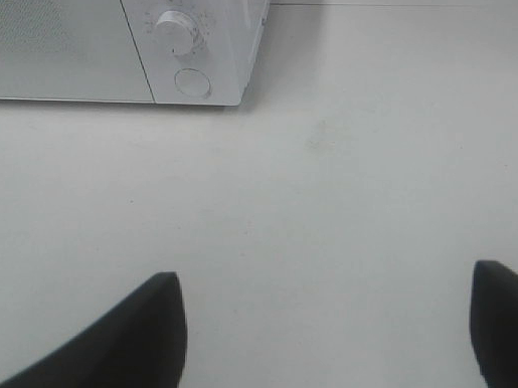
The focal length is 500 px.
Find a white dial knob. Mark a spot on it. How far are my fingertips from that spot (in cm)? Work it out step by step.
Where the fingertips would meet: at (320, 300), depth: about 12.0 cm
White dial knob: at (176, 32), depth: about 45.3 cm
Ahead = object depth - fingertip depth = 45.3 - 12.0 = 33.3 cm
Right of the fingertips: about -12.9 cm
Down from the fingertips: about -15.5 cm
Distance = sqrt(ahead^2 + right^2 + down^2) = sqrt(33.3^2 + (-12.9)^2 + (-15.5)^2) = 38.9 cm
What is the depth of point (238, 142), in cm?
51.6
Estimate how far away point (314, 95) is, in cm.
57.1
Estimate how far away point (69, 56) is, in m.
0.50
